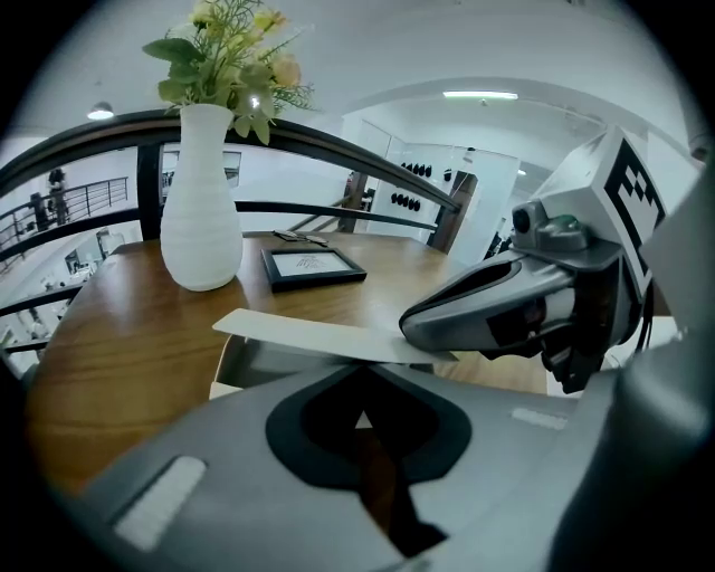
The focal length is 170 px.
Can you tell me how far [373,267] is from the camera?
1.124 ft

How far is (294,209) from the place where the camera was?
0.47 m

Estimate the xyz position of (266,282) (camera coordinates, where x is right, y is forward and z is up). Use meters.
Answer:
(-0.126, 0.213, 0.002)

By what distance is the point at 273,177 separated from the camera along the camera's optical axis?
65.45 inches

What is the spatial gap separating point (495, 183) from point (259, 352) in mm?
3517

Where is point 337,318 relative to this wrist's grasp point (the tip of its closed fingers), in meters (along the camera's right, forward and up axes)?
(-0.032, 0.079, 0.013)

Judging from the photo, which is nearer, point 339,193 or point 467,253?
point 339,193

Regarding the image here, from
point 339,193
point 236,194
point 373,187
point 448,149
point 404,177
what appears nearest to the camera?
point 404,177

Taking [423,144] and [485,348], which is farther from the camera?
[423,144]

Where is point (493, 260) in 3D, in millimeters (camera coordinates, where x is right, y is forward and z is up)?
(106, 111, 18)

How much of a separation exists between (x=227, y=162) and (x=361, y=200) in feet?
15.18

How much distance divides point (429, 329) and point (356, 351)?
45mm

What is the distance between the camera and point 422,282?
342mm

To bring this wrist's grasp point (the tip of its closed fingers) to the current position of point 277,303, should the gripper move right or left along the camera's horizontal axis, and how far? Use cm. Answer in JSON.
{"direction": "left", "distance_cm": 10.3}

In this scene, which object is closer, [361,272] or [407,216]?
[361,272]

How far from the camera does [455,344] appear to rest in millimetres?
88

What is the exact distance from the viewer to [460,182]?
1.06 metres

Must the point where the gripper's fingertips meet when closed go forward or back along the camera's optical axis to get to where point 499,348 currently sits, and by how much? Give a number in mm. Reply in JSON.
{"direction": "back", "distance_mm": 38}

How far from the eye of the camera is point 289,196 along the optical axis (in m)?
1.81

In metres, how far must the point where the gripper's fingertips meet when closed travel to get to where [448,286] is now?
0.08

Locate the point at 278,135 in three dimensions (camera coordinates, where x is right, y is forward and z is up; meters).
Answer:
(-0.198, 0.314, 0.367)

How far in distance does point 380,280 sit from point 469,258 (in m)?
3.19

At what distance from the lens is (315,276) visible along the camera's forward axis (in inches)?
9.02

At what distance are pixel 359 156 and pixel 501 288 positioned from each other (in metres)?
0.58

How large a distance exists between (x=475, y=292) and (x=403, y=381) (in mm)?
66

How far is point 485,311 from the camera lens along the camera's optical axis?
2.87 inches

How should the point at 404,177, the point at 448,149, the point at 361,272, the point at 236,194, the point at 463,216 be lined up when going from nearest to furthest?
the point at 361,272 → the point at 404,177 → the point at 463,216 → the point at 236,194 → the point at 448,149
